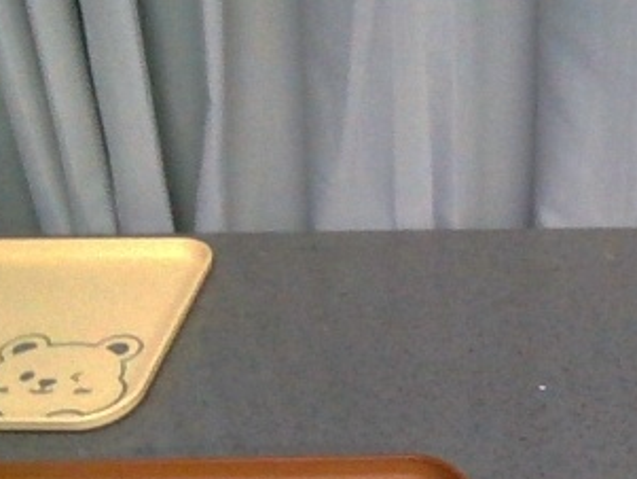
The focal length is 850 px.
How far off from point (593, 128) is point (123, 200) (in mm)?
379

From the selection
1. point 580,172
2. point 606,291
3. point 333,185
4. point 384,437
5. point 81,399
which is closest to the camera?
point 384,437

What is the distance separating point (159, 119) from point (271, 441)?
0.320 m

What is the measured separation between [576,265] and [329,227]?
206 mm

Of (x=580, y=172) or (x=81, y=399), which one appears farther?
(x=580, y=172)

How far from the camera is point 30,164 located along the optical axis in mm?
714

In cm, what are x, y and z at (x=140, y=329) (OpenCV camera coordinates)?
(-11.9, 6.3, 59.6)

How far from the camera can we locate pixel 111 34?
0.653 m

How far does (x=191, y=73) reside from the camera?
674 millimetres

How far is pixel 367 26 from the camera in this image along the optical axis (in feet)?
2.008

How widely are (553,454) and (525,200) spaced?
0.955ft

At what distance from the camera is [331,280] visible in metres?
0.639

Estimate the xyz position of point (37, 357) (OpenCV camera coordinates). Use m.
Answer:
(-0.181, 0.078, 0.575)

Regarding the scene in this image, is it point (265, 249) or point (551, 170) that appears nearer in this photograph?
point (551, 170)

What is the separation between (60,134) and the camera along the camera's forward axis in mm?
697

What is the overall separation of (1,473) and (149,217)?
300 mm

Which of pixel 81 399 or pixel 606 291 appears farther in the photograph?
pixel 606 291

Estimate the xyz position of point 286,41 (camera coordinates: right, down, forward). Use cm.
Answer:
(-2.1, -14.4, 65.4)

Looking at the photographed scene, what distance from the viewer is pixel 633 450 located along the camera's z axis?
1.422ft

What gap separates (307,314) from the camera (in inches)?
23.47

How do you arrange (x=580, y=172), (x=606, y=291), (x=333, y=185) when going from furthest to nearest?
(x=333, y=185) > (x=580, y=172) > (x=606, y=291)

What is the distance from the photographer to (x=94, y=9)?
647 mm

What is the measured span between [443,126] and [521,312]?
0.165m
